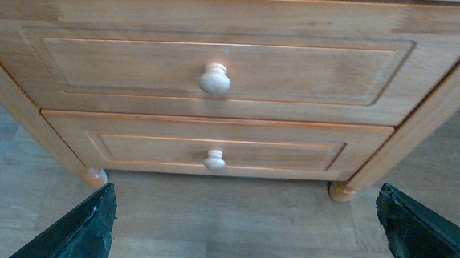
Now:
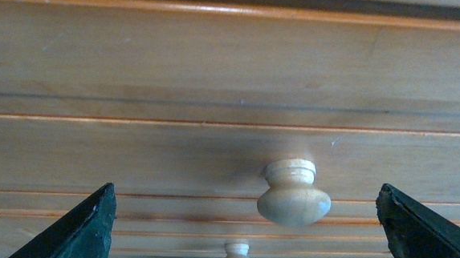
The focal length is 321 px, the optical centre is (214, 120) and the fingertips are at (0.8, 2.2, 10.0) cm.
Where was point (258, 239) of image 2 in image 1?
[226, 144]
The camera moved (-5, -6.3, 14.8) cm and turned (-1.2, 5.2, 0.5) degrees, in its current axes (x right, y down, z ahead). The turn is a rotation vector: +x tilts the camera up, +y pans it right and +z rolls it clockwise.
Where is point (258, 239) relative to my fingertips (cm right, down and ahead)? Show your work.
Match in image 1: (226, 144)
Lens distortion: small
Corrected for the turn = (226, 144) rotated by (1.2, -5.2, -0.5) degrees = (197, 137)
Disparity in y = 137 - 239 = -102 px
Pixels from centre = 137 - 120 = 17 px
Depth = (focal length * move down - pixels from centre * move ahead) / disparity = (321 * (-6.3) - 17 * 14.8) / (-102) = (-2022.3 - 251.6) / (-102) = -2273.9 / (-102) = 22.3 cm
Right of the camera = (x - centre x) * depth / focal length = (258 - 214) * 22.3 / 321 = 3.1 cm
Down from the camera = (y - centre y) * depth / focal length = (239 - 120) * 22.3 / 321 = 8.3 cm
From the fingertips = (right, down, depth) - fingertips = (3.1, 8.3, 22.3) - (0.8, 2.2, 10.0) = (2.3, 6.1, 12.3) cm
Between the fingers? no
